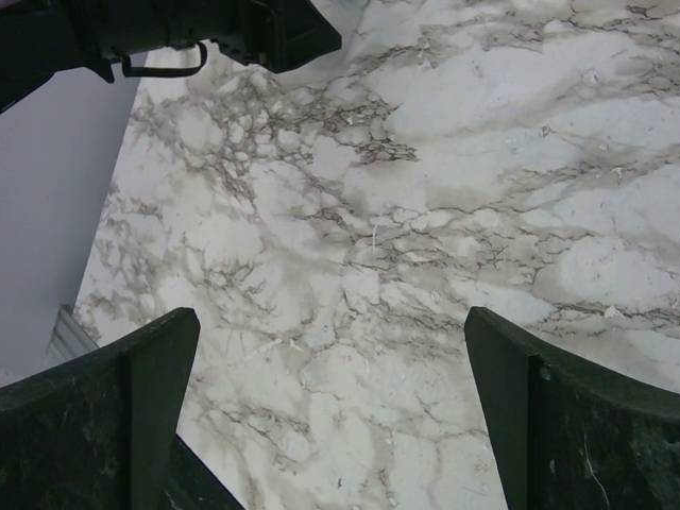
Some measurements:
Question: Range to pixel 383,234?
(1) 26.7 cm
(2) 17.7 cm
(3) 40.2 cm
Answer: (3)

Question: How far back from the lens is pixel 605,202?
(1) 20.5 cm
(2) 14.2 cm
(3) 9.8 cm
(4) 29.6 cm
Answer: (4)

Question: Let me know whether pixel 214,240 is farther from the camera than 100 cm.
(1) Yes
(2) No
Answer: (2)

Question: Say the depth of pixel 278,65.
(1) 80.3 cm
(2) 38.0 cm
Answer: (2)

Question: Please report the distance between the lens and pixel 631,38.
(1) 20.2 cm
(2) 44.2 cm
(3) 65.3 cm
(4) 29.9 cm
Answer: (4)

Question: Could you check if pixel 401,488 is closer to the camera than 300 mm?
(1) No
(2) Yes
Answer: (1)

